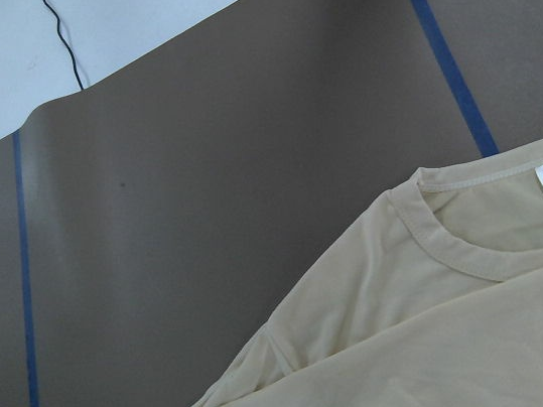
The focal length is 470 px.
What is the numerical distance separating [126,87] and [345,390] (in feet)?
1.077

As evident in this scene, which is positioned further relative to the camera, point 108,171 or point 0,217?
point 0,217

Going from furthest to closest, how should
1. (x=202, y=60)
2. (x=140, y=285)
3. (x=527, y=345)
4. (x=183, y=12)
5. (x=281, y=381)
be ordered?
(x=183, y=12)
(x=202, y=60)
(x=140, y=285)
(x=281, y=381)
(x=527, y=345)

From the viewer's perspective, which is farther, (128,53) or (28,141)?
(128,53)

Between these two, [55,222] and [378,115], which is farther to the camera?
[55,222]

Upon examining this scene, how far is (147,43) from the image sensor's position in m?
0.599

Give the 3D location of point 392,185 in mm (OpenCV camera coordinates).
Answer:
(82, -12, 312)

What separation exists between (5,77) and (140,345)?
0.539 meters

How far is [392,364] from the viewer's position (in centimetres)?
27.9

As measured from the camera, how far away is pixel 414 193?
0.953ft

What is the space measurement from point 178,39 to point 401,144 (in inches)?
9.18

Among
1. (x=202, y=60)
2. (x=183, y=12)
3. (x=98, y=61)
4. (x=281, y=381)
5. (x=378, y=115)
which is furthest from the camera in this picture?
(x=98, y=61)

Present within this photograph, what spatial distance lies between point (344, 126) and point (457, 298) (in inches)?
5.62

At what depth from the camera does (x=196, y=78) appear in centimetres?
40.9

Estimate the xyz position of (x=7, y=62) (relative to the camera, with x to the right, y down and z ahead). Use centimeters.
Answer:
(-39.5, -21.1, 71.4)

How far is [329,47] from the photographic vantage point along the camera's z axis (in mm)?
359

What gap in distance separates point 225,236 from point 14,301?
0.224 metres

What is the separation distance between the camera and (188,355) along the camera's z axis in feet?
1.139

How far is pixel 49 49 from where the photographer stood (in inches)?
26.72

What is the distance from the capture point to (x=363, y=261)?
0.300 metres

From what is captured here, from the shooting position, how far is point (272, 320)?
0.309 metres

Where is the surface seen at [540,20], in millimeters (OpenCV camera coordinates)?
(175, -119, 296)

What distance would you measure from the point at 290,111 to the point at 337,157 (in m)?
0.057
